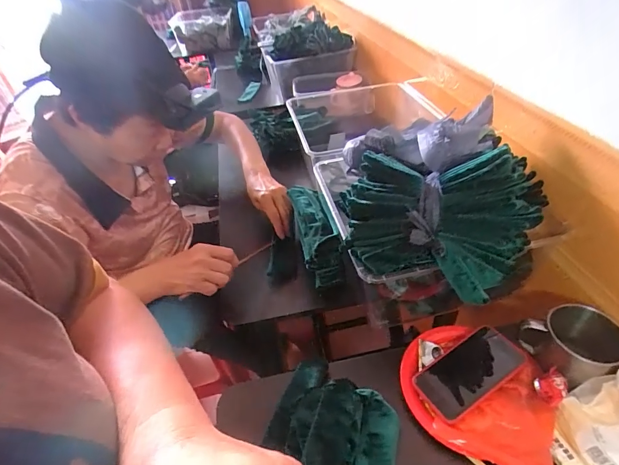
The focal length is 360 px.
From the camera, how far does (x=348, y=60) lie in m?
1.052

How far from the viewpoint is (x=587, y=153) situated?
431 millimetres

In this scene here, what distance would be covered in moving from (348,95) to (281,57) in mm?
240

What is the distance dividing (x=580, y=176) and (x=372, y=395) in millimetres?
380

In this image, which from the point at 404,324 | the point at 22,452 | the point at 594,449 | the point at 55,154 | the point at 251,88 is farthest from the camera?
the point at 251,88

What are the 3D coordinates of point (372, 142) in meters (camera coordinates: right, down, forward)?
(0.089, -0.127, 0.513)

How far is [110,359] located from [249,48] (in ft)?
4.450

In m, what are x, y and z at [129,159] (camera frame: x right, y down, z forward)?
(-0.322, -0.130, 0.644)

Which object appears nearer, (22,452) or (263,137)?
(22,452)

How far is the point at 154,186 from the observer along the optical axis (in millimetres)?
843

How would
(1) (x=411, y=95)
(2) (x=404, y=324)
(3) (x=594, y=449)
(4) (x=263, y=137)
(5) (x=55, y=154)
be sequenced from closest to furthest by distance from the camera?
(3) (x=594, y=449) < (2) (x=404, y=324) < (5) (x=55, y=154) < (1) (x=411, y=95) < (4) (x=263, y=137)

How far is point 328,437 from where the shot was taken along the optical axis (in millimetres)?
406

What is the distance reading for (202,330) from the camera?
1.918ft

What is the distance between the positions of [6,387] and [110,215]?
2.054 ft

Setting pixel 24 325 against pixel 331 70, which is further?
pixel 331 70

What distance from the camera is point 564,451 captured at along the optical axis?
0.394m

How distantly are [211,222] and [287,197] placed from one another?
1.914ft

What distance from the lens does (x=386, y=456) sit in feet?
1.324

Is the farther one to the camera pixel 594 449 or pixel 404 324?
pixel 404 324

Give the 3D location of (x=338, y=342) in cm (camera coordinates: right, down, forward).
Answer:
(4.7, 17.7, 58.2)

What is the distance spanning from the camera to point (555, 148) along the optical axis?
0.482 metres

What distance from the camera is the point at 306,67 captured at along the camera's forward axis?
105.1 cm

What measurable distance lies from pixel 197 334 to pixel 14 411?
17.41 inches
